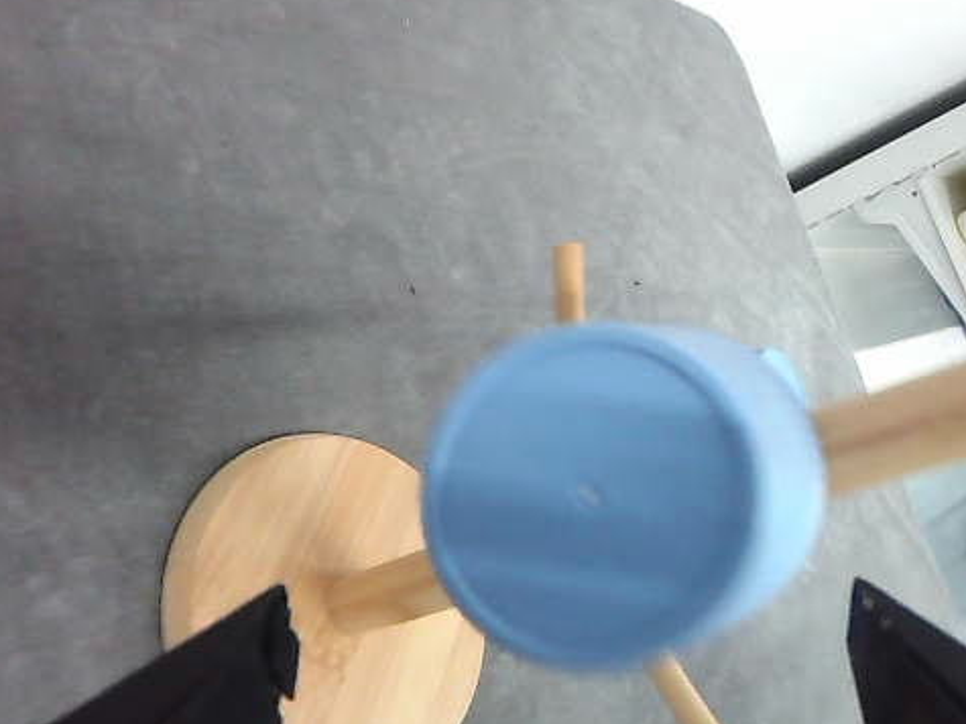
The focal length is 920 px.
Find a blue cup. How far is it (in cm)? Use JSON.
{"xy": [623, 483], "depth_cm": 20.2}
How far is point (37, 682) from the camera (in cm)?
30.0
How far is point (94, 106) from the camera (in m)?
0.39
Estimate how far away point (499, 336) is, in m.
0.54
